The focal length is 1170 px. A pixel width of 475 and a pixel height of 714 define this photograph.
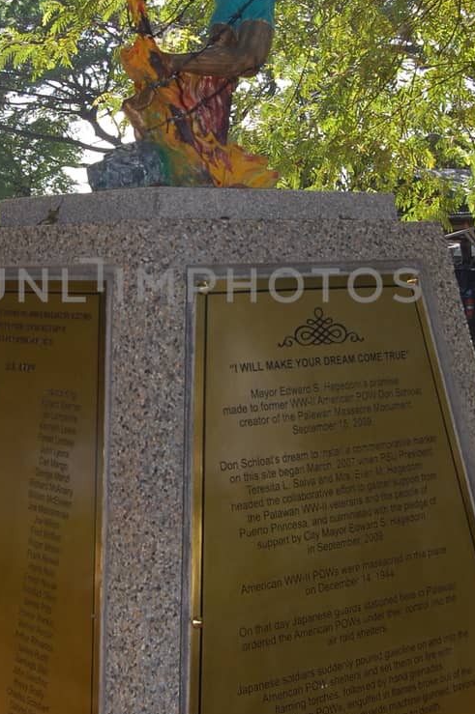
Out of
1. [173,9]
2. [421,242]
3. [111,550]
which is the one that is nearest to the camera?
[111,550]

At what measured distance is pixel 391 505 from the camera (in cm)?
293

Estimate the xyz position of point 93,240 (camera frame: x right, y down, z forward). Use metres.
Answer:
(-0.34, -0.28, 2.73)

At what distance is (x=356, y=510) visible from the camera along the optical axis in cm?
286

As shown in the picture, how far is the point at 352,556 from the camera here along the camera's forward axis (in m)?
2.83

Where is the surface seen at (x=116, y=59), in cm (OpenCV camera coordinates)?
(-37, -92, 354)

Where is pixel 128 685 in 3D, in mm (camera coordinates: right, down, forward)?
(-232, 691, 2515)

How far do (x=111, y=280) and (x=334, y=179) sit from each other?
5.30 meters

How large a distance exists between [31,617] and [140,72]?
5.09 feet

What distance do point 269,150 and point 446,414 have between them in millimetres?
4655

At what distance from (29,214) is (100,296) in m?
0.57

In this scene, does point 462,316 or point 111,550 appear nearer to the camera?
point 111,550

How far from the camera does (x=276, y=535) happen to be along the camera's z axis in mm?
2712

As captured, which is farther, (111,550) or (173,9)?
(173,9)

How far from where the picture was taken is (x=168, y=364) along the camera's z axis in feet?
8.53

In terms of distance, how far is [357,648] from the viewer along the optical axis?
2.81m

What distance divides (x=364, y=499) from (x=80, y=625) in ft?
2.42

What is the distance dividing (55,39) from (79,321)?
4.59 m

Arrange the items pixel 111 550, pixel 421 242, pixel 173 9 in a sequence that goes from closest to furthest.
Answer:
1. pixel 111 550
2. pixel 421 242
3. pixel 173 9

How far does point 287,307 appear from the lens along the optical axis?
9.19 feet

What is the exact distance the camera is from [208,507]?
2.61 m

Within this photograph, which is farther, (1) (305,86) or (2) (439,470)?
(1) (305,86)

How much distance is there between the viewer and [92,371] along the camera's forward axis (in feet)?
8.89
